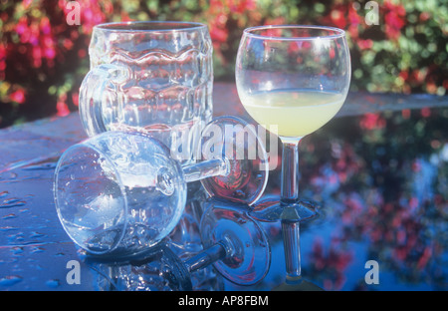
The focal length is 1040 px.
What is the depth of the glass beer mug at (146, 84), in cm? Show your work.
Edges: (182, 21), (182, 163)
Physical size ~ 10.8 cm
Apparent size = 163 - 21 = 142 px
Distance from the camera = focal length * physical size / apparent size = 1040 * 10.8 / 142 = 79.1 cm
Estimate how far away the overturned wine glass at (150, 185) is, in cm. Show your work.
Edges: (53, 187), (234, 170)
Physical size ~ 11.8 cm
Apparent size = sqrt((234 - 53)**2 + (187 - 170)**2) = 182 px
Distance from the camera = focal length * physical size / apparent size = 1040 * 11.8 / 182 = 67.4 cm
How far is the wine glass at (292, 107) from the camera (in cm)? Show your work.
Edges: (292, 25), (292, 285)
Physical size ~ 18.8 cm
Apparent size = 285 - 25 = 260 px
Distance from the camera = focal length * physical size / apparent size = 1040 * 18.8 / 260 = 75.2 cm
